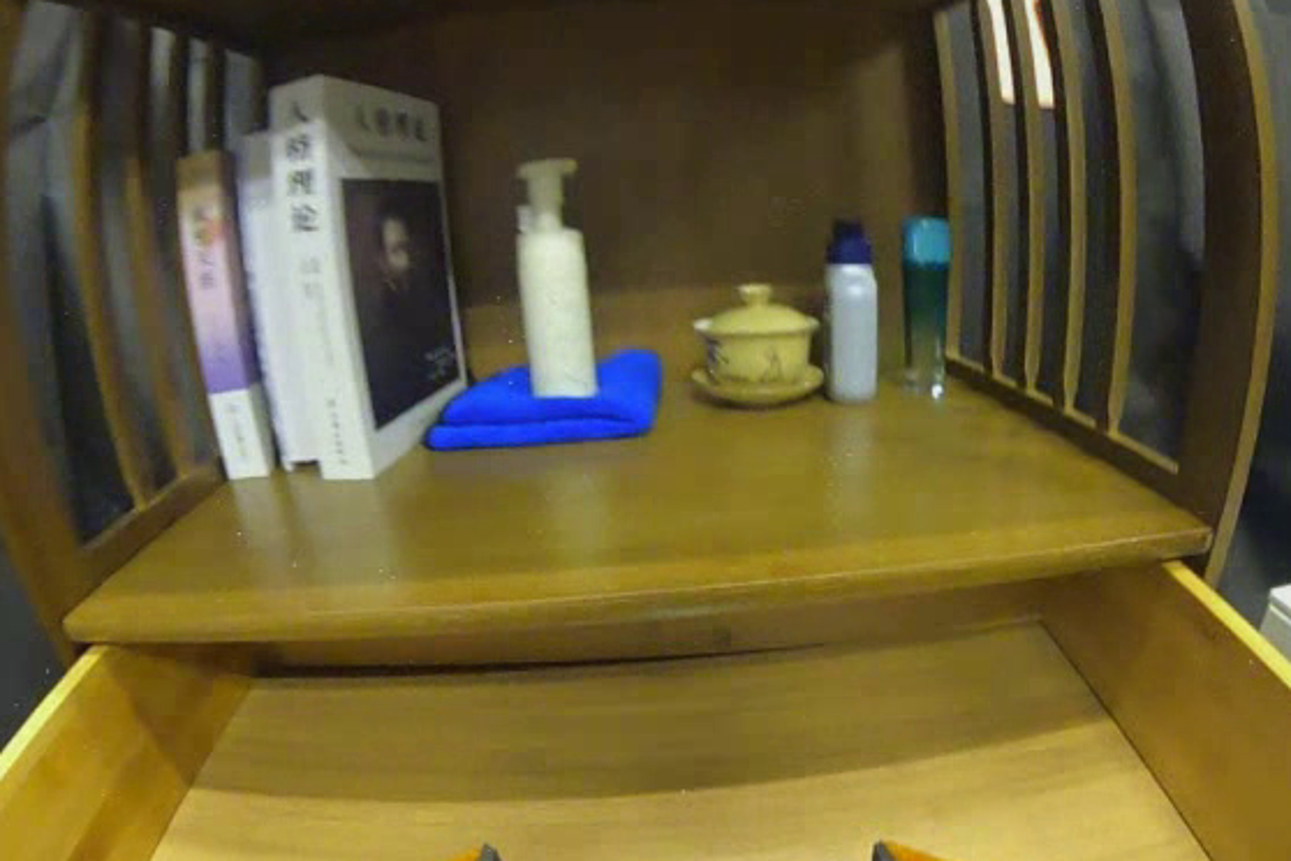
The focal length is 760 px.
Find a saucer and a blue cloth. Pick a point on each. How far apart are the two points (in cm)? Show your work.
Saucer: pixel (806, 380), depth: about 48.2 cm
Blue cloth: pixel (498, 415), depth: about 44.2 cm
Gap in the image plane: about 19.5 cm
Depth gap = 48.2 - 44.2 = 4.0 cm
Straight-line distance = sqrt(gap in the image plane^2 + depth gap^2) = sqrt(19.5^2 + 4.0^2) = 19.9 cm
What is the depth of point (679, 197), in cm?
52.1
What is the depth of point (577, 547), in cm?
30.9
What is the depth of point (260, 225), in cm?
34.7
